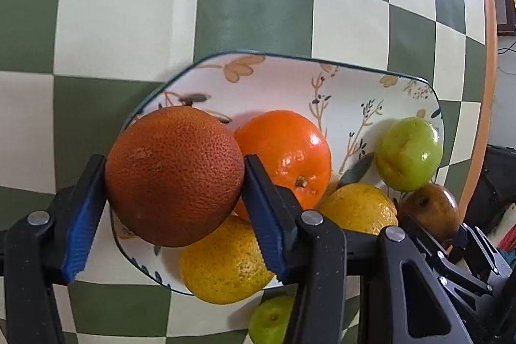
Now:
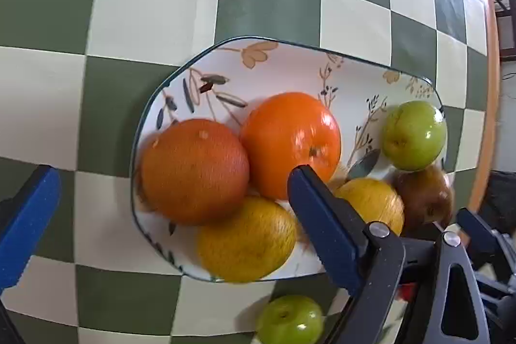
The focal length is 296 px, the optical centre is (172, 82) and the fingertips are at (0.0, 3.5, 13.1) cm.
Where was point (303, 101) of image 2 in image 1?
[291, 121]
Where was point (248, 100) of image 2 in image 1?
[232, 115]
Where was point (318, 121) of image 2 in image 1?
[307, 144]
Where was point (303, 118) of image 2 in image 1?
[290, 141]
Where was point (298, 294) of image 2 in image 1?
[286, 296]
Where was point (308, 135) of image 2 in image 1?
[295, 162]
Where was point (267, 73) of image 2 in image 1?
[253, 86]
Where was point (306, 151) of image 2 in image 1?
[292, 182]
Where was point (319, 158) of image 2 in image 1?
[306, 187]
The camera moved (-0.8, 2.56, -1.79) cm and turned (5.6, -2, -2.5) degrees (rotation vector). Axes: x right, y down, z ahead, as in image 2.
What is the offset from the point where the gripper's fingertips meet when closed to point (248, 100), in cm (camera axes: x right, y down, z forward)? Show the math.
In image 1: (232, 115)
Lens distortion: small
Without the rotation = (232, 115) rotated by (-5.6, 2, 2.5) degrees = (242, 148)
Parallax in y = 148 - 100 = 48 px
Pixels from centre = 148 - 82 = 66 px
Depth = (focal length * move down - pixels from centre * move ahead) / parallax = (296 * 2.56 - 66 * (-1.79)) / 48 = (757.76 - (-118.14)) / 48 = 875.9 / 48 = 18.2 cm
Right of the camera: about 4.8 cm
Down from the camera: about 1.2 cm
From the fingertips = (right, down, depth) - fingertips = (4.8, 1.2, 18.2) - (0.0, 3.5, 13.1) = (4.8, -2.3, 5.1) cm
Is that point where the fingertips would close? no
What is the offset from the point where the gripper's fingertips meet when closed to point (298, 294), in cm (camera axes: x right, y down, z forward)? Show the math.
In image 1: (286, 296)
Lens distortion: too large to triangulate
Depth: about 19.5 cm
Right of the camera: about 11.2 cm
Down from the camera: about 18.8 cm
From the fingertips = (right, down, depth) - fingertips = (11.2, 18.8, 19.5) - (0.0, 3.5, 13.1) = (11.2, 15.3, 6.4) cm
Is that point where the fingertips would close? no
